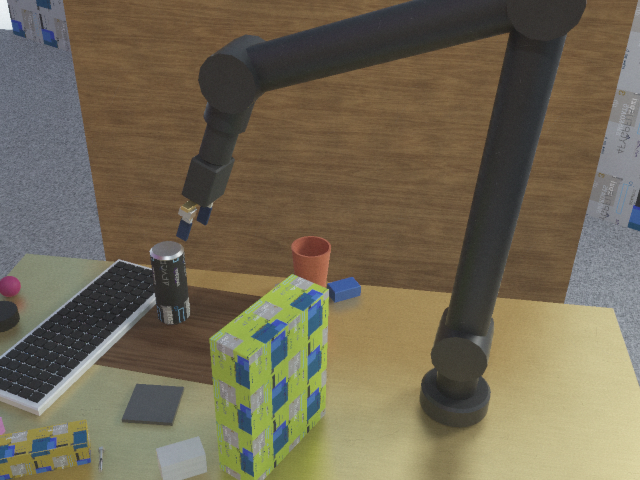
For my depth test, please say which of the keyboard at (75, 337) and the box at (270, 377) is the farther object. Tell me briefly.

Probably the keyboard.

Where along the depth axis is the ball at (9, 286), counting from the camera? Roughly is fine. Tell me briefly.

Roughly 1232mm.

I'm wondering how far the box at (270, 377) is from the tile at (153, 404). Roughly is fine. Tell me briefly.

They're about 259mm apart.

Distance of the spot at pixel (500, 85) from the lens? Roughly is fine. Tell me briefly.

790mm.

Which of these two is further from the camera: the spot at pixel (359, 18), the tile at (153, 404)? Tell me briefly.

That's the tile at (153, 404).

Camera distance of the spot at pixel (504, 45)? Roughly is fine. Tell me briefly.

It's about 1379mm away.

From where the camera is, is the spot at pixel (109, 460) the more distant one compared to the spot at pixel (93, 310)? Write 1 for yes and 0 for no.

0

How far is the spot at pixel (10, 155) from where the picture was taken? Roughly is fine. Tell me briefly.

It's roughly 3856mm from the lens.

